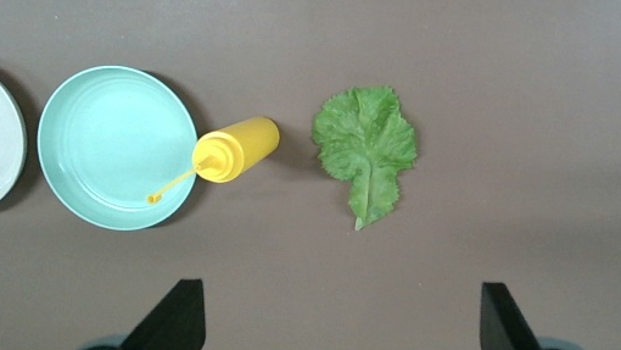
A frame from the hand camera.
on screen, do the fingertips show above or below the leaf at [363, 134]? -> Below.
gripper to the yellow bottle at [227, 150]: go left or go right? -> left
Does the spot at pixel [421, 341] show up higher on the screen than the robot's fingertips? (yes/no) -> No.
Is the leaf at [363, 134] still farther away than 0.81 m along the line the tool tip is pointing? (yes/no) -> No.
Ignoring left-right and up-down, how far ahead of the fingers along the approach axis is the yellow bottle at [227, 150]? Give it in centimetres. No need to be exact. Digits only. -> 26
